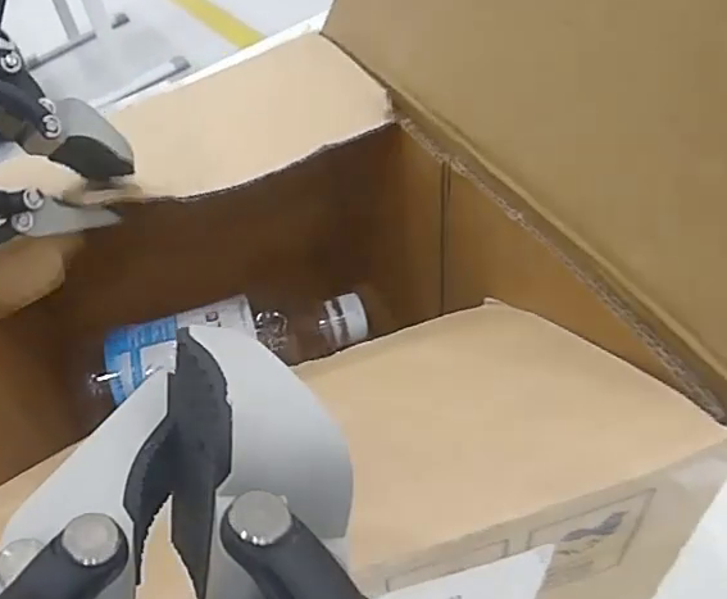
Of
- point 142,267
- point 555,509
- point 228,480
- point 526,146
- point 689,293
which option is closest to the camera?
point 228,480

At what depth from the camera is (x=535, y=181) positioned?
0.805ft

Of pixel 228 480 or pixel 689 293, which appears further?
pixel 689 293

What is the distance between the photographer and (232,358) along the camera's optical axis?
0.349 ft

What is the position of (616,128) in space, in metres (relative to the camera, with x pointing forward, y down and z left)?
(0.224, -0.052, -0.076)

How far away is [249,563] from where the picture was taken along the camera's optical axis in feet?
0.248

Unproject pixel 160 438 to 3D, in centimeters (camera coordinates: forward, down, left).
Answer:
(9.9, 2.4, 3.4)

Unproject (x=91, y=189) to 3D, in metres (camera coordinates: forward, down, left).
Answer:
(0.287, -0.055, 0.132)

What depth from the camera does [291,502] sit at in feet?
0.292

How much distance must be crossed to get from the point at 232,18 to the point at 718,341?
2.496 meters

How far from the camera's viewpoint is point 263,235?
0.361 m

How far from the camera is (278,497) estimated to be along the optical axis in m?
0.088

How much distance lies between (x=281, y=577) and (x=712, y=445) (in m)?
0.150

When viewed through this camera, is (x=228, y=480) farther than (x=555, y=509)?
No

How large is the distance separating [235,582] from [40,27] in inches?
126.96

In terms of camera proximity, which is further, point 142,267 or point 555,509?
point 142,267

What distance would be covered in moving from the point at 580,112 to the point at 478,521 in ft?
0.457

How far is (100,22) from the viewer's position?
206.4cm

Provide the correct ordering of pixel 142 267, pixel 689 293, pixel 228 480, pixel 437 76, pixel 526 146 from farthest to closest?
pixel 142 267
pixel 437 76
pixel 526 146
pixel 689 293
pixel 228 480

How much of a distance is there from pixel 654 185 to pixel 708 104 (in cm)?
2.5

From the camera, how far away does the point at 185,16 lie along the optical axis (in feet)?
8.152

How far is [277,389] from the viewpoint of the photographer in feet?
0.336
